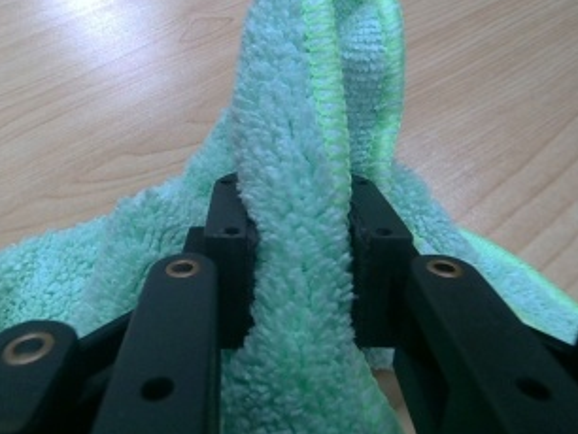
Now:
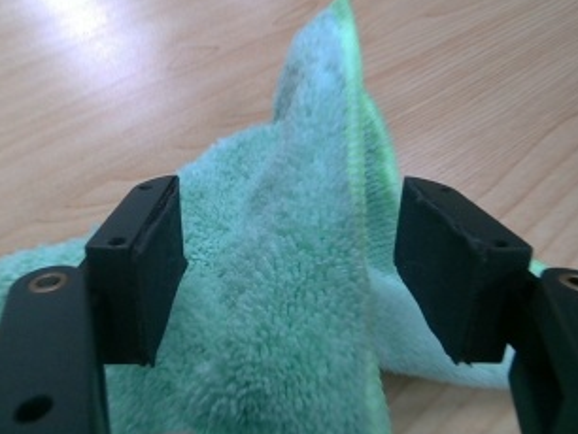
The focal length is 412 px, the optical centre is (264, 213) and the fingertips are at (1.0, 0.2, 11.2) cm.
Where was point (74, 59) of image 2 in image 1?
[82, 30]
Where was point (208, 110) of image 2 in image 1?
[223, 83]
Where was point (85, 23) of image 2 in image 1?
out of view
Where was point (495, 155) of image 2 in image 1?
[527, 132]
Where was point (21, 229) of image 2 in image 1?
[30, 204]
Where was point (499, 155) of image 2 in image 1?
[531, 132]
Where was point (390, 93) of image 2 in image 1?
[415, 66]
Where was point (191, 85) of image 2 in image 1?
[205, 58]
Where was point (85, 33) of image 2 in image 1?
[94, 3]
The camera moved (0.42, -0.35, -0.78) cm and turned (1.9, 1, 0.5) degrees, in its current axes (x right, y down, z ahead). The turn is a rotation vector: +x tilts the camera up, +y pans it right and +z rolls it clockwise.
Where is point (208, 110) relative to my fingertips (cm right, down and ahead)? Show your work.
Same point in image 1: (223, 83)
Lens distortion: small
Without the rotation = (223, 83) rotated by (-1.9, -1, -0.5) degrees = (215, 98)
Parallax in y = 98 - 110 = -12 px
Pixels from centre = 98 - 213 = -115 px
Depth = (focal length · move down - pixels from centre · move ahead) / parallax = (412 · (-0.35) - (-115) · (-0.78)) / (-12) = (-144.2 - 89.7) / (-12) = -233.9 / (-12) = 19.5 cm
Right of the camera = (x - centre x) · depth / focal length = (208 - 264) · 19.5 / 412 = -2.7 cm
Down from the camera = (y - centre y) · depth / focal length = (110 - 213) · 19.5 / 412 = -4.9 cm
From the fingertips = (right, down, depth) - fingertips = (-2.7, -4.9, 19.5) - (1.0, 0.2, 11.2) = (-3.7, -5.1, 8.3) cm
Between the fingers? no
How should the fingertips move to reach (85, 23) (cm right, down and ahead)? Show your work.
Same point in image 1: out of view, so can't triangulate
Estimated depth ≈ 24.1 cm
Right of the camera ≈ -10.6 cm
Down from the camera ≈ -11.3 cm
From the fingertips = (right, down, depth) - fingertips = (-10.6, -11.3, 24.1) - (1.0, 0.2, 11.2) = (-11.6, -11.5, 12.9) cm
Between the fingers? no
